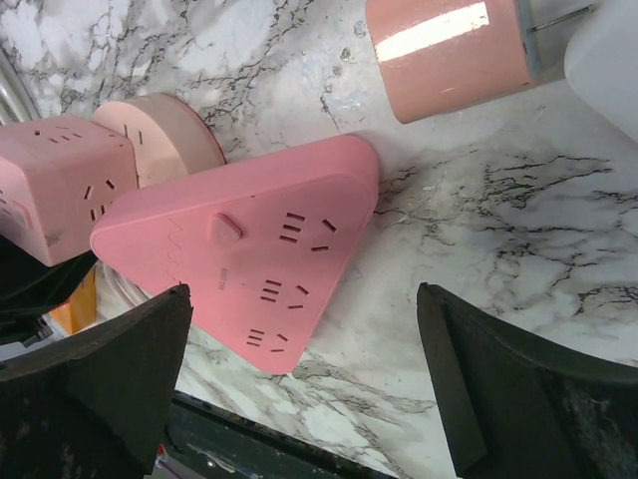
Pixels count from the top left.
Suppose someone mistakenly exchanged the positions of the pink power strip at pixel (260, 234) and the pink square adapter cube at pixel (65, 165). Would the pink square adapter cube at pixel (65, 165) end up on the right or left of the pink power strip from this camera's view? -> right
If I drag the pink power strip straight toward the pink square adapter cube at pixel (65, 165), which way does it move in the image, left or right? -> left
